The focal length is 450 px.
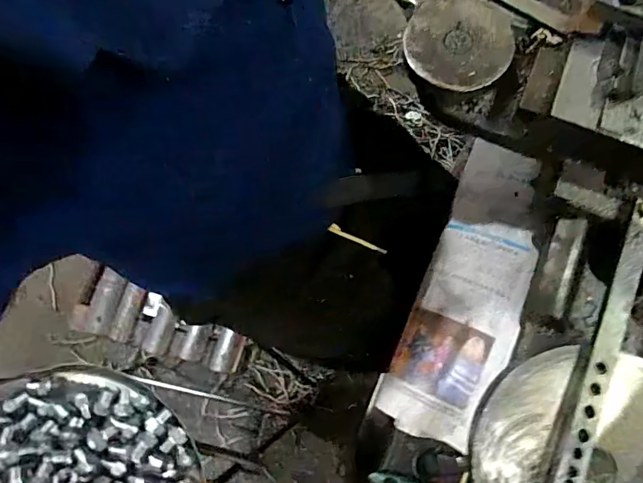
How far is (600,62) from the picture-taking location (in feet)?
1.172

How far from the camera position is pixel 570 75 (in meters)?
0.355

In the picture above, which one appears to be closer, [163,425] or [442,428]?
[442,428]

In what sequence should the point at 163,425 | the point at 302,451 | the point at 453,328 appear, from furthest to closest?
the point at 302,451 → the point at 163,425 → the point at 453,328

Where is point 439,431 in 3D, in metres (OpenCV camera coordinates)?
(0.124, 0.198, 0.468)

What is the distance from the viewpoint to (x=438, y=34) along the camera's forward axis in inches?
16.08

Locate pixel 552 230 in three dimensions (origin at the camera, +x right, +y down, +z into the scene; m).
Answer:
(0.219, -0.011, 0.414)

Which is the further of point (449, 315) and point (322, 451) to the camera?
point (322, 451)

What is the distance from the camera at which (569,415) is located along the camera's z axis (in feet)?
1.132

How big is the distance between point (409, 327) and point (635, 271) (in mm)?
233

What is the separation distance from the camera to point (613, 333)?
1.150 feet

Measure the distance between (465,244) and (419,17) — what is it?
24.5cm

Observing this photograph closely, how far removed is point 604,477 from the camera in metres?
0.342

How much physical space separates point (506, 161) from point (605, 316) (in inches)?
9.46

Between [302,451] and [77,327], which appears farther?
[302,451]

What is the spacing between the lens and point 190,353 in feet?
2.132

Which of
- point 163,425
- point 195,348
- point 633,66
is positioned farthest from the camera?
point 195,348

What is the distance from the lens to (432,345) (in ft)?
1.605

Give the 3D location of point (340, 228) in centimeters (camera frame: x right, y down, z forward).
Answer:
(2.4, -1.5, 53.3)

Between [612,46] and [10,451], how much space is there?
0.709m

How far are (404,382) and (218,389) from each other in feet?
2.801

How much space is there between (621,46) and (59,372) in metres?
0.675

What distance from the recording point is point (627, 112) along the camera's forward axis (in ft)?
1.132
